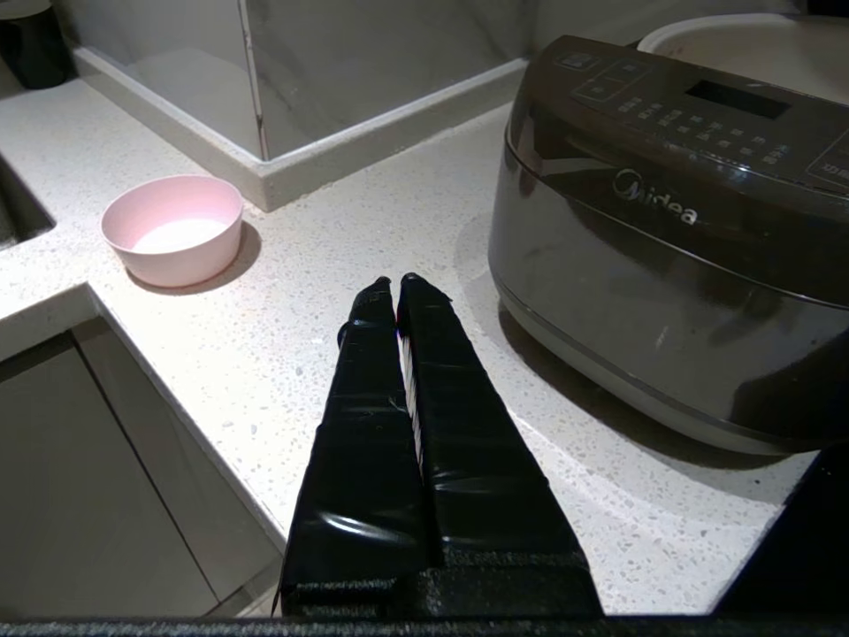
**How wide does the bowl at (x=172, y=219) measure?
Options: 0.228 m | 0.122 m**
0.122 m

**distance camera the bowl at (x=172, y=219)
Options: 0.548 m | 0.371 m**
0.548 m

